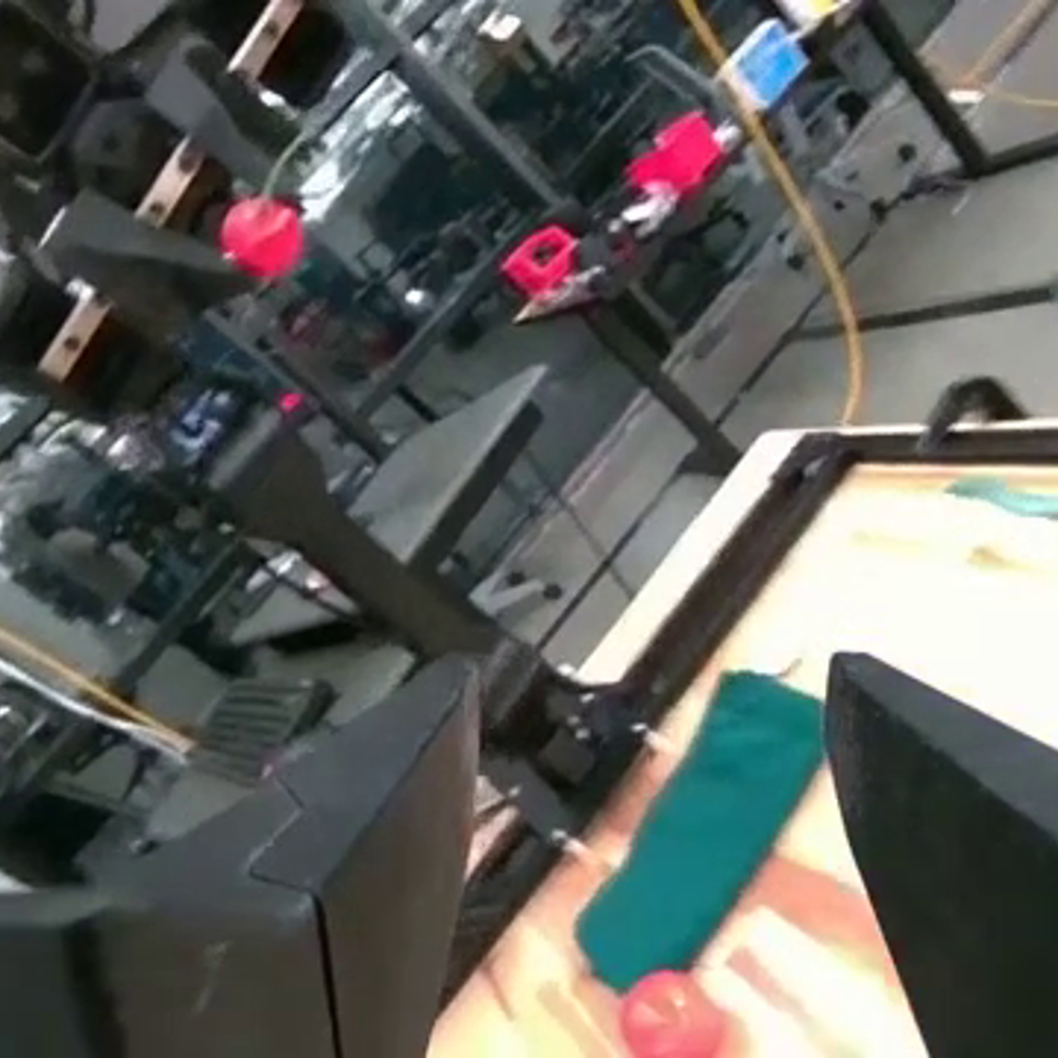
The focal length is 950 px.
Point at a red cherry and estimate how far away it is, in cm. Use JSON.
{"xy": [668, 1015], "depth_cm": 52.4}
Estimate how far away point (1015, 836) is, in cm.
6.8
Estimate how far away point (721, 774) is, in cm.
67.4
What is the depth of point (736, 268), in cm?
444.7
